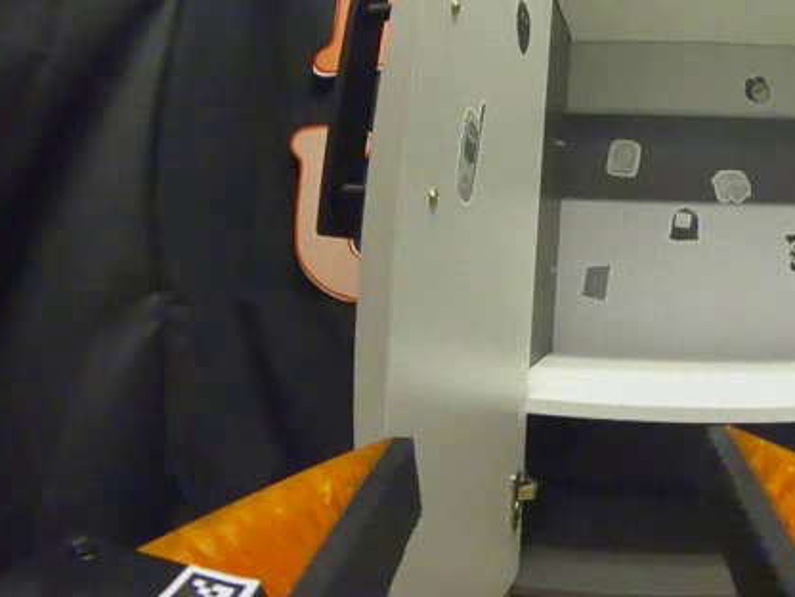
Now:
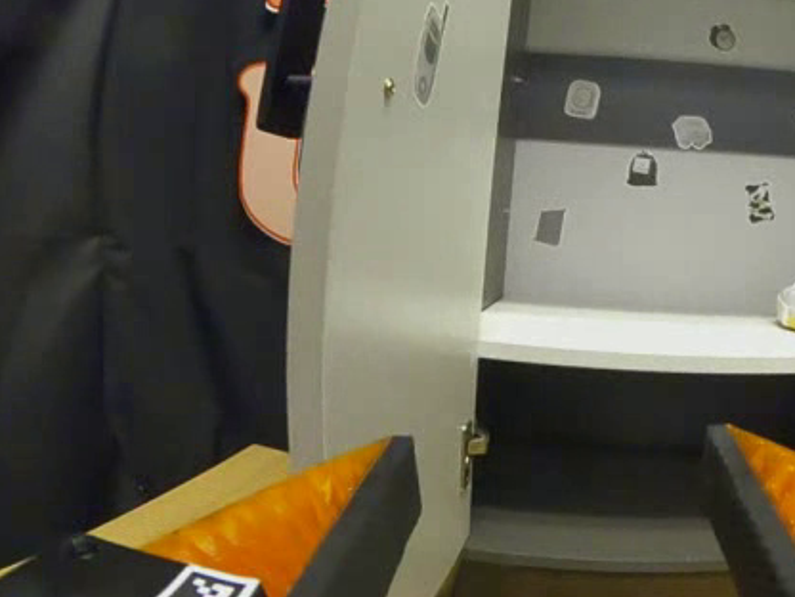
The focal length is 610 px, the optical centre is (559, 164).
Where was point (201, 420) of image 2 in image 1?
[260, 463]
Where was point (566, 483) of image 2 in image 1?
[615, 525]
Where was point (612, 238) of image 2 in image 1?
[657, 291]
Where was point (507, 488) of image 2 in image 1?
[556, 530]
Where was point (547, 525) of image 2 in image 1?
[594, 562]
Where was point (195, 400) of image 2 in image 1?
[254, 445]
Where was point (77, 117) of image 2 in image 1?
[133, 178]
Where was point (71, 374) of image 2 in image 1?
[132, 421]
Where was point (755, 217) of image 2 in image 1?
out of view
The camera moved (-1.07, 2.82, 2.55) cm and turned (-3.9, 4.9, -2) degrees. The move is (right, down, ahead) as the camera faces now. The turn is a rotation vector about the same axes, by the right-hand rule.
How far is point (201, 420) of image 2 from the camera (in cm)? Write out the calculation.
In image 1: (260, 463)
Lens distortion: too large to triangulate
Estimated depth ≈ 85.9 cm
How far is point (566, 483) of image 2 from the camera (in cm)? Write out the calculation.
In image 1: (615, 525)
Lens distortion: too large to triangulate
Estimated depth ≈ 53.3 cm
